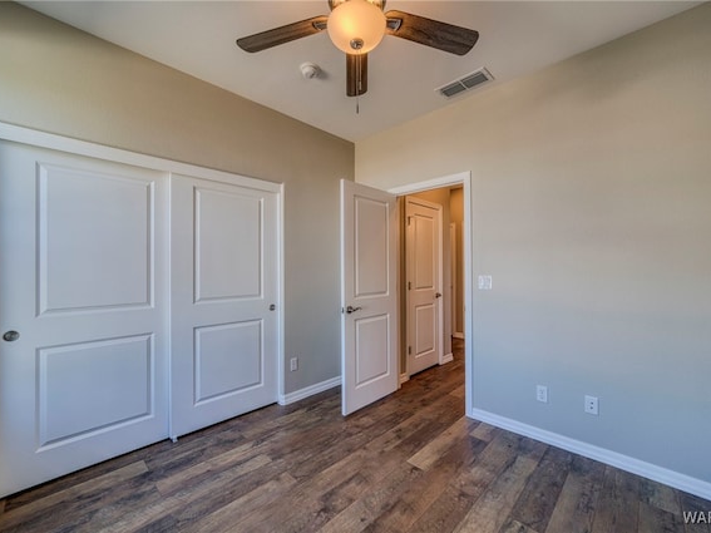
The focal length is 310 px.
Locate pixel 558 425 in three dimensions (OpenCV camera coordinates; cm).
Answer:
(142, 112, 220)

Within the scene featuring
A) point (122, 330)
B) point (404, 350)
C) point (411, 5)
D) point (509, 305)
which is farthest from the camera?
point (404, 350)

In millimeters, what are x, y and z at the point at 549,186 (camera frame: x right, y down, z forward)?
(1379, -570, 2230)

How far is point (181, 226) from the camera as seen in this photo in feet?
7.47

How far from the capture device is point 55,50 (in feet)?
5.89

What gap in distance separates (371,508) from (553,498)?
998mm

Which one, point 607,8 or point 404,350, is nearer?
point 607,8

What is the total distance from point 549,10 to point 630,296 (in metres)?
1.73

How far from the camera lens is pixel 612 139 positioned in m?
1.99

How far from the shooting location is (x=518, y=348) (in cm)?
239

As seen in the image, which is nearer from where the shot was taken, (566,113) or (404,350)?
(566,113)

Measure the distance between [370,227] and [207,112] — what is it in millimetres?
1608

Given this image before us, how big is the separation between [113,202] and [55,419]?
4.43 feet

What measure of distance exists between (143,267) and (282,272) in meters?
1.06

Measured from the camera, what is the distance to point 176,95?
225 cm

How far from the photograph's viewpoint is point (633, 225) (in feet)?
6.31

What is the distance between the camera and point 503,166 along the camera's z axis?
2448 mm

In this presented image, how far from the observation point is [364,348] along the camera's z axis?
2808mm

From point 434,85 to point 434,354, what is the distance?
296 centimetres

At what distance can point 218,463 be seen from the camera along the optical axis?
6.60 ft

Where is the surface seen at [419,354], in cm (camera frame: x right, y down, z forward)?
(75, 104, 370)

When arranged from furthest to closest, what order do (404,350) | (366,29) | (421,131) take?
(404,350) → (421,131) → (366,29)

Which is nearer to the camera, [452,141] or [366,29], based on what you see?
[366,29]
